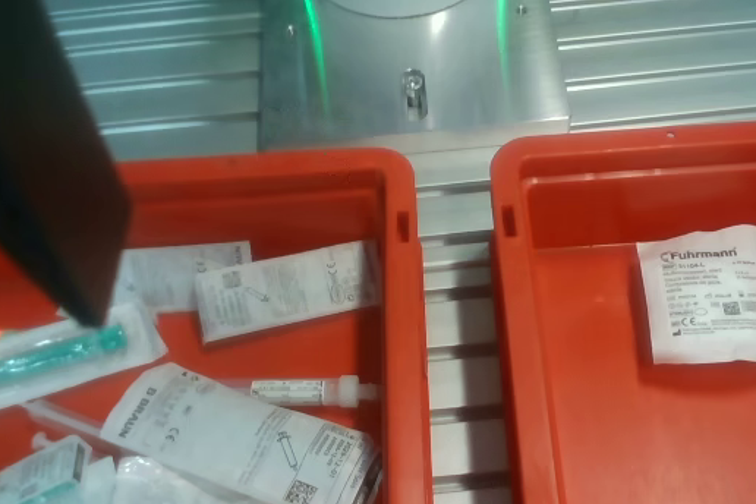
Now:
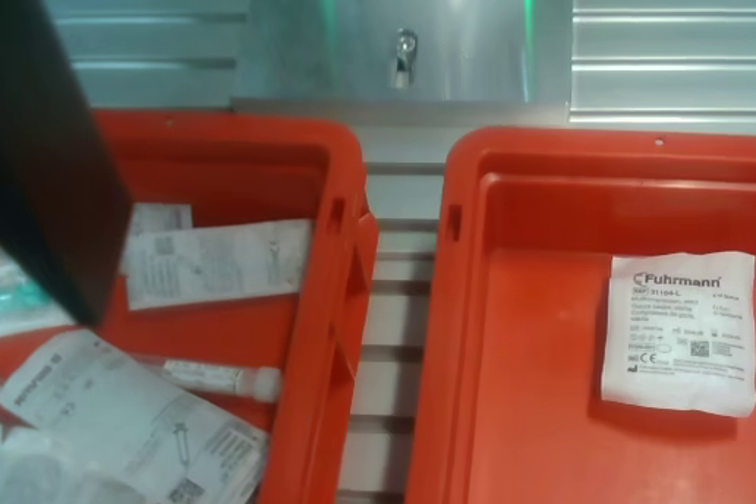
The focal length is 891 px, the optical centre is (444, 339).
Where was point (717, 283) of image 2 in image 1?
[733, 252]
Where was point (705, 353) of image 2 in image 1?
[737, 312]
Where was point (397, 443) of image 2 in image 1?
[474, 429]
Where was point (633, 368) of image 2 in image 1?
[677, 332]
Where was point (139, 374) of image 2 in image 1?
[232, 395]
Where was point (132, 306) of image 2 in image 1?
[208, 338]
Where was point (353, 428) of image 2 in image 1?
[433, 421]
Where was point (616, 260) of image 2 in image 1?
[639, 245]
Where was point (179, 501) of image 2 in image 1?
[296, 501]
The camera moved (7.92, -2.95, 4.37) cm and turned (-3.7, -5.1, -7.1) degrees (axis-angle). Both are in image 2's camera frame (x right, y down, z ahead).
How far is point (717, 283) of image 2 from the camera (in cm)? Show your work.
In image 1: (733, 252)
Lens distortion: small
Without the rotation = (733, 252) rotated by (3.7, 5.1, 7.1) degrees = (839, 233)
Disparity in x = 839 - 717 = 122 px
Pixels from centre = 839 - 444 = 395 px
Depth = (focal length · move right - pixels from centre · move ahead) / disparity = (891 · 7.92 - 395 · 4.37) / 122 = (7056.72 - 1726.15) / 122 = 5330.57 / 122 = 43.7 cm
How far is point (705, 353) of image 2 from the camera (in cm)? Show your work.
In image 1: (737, 312)
Lens distortion: small
Without the rotation = (737, 312) rotated by (3.7, 5.1, 7.1) degrees = (833, 295)
Disparity in x = 833 - 705 = 128 px
Pixels from centre = 833 - 444 = 389 px
Depth = (focal length · move right - pixels from centre · move ahead) / disparity = (891 · 7.92 - 389 · 4.37) / 128 = (7056.72 - 1699.93) / 128 = 5356.79 / 128 = 41.8 cm
